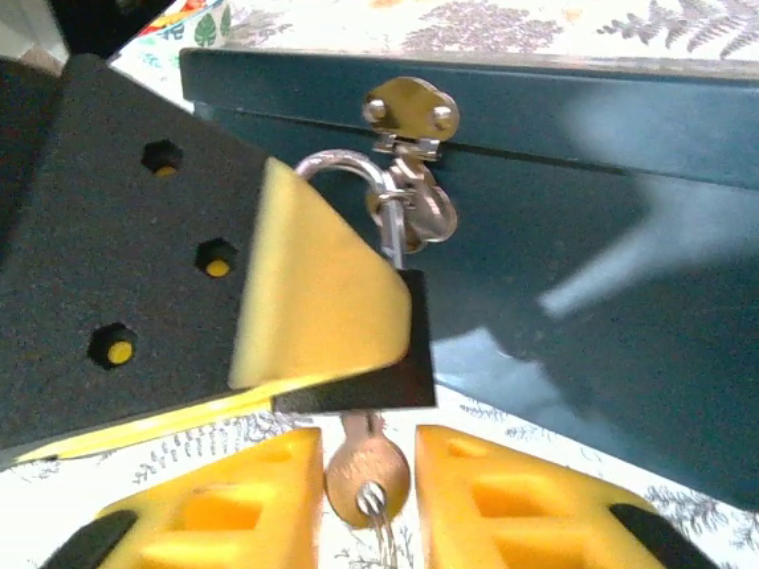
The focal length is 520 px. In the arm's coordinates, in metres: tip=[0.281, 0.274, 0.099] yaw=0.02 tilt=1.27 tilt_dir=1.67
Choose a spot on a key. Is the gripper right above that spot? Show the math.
Key: at (367, 475)
Going straight down, the gripper lands at: (370, 453)
Gap right in the image ≈ -0.002 m
Gap up in the image ≈ -0.002 m
Image right, in the arm's axes = (cos(yaw), sin(yaw)) = (cos(0.02), sin(0.02)) = (1.000, 0.020)
Image up, in the arm's axes = (-sin(yaw), cos(yaw)) = (-0.020, 1.000)
Move = gap right * image right + gap up * image up = -0.002 * (1.000, 0.020) + (-0.002) * (-0.020, 1.000) = (-0.002, -0.002) m
Goal = tip + move = (0.281, 0.274) + (-0.002, -0.002) = (0.279, 0.272) m
Length of the move = sqrt((-0.002)^2 + (-0.002)^2) = 0.003 m
Lined up (within 0.02 m)? 0.003 < 0.02, so yes
